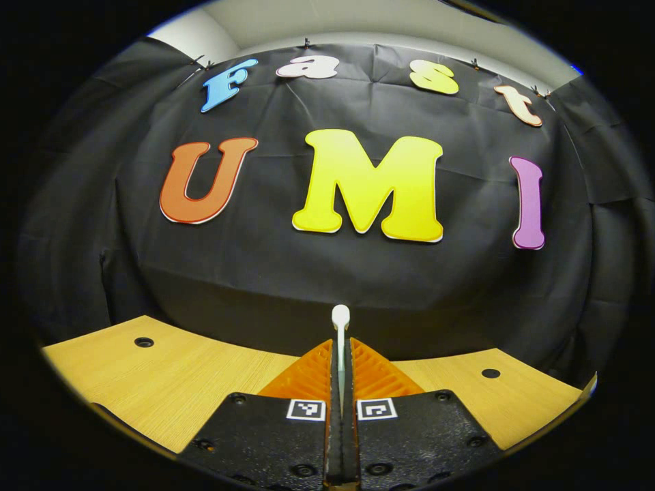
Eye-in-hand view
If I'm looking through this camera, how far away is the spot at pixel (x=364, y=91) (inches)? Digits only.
18.7
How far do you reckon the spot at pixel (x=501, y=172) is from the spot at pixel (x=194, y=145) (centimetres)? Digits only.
87.3
